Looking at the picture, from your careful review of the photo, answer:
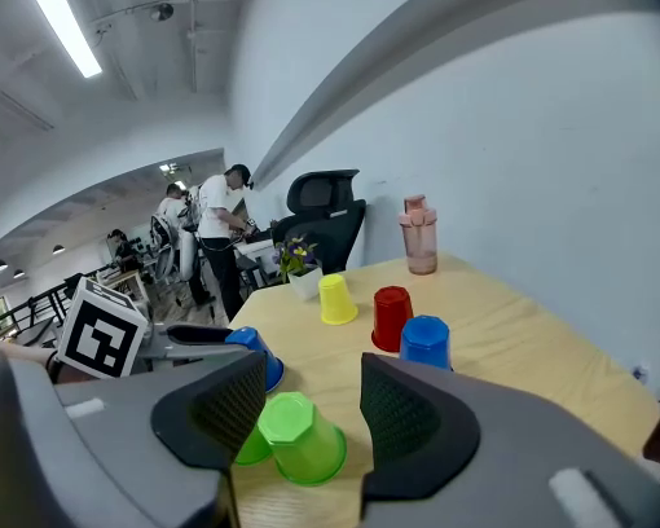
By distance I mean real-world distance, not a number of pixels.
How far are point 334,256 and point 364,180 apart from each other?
41.5cm

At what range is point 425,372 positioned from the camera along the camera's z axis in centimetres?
7.2

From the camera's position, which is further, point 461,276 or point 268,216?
point 268,216

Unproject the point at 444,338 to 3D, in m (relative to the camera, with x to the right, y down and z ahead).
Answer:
(0.110, 0.071, 0.168)

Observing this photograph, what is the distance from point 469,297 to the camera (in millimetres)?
321

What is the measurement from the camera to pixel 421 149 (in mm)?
617

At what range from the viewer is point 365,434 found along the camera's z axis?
161mm

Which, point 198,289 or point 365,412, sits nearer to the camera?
point 365,412

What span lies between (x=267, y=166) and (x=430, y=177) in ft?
5.722

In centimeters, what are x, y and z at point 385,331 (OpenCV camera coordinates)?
(7.7, 9.4, 26.0)

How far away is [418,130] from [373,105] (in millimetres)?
255

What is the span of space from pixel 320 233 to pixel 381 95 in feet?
2.098

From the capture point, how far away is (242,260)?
1.103 meters

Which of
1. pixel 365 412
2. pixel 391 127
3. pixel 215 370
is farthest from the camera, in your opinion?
pixel 391 127

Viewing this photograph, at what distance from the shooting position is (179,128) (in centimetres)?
192.9

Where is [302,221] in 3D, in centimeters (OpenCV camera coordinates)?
(-10.3, -15.9, 71.2)

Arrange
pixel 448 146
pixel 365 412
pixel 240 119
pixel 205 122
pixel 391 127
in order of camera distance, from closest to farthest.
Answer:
pixel 365 412 → pixel 448 146 → pixel 391 127 → pixel 240 119 → pixel 205 122

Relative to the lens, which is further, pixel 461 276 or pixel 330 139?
pixel 330 139

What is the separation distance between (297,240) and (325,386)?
1.056 feet

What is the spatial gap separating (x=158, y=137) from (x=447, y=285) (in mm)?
3467

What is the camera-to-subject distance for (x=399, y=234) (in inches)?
33.89

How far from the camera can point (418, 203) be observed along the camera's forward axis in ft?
1.266

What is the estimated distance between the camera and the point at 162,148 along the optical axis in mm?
1868
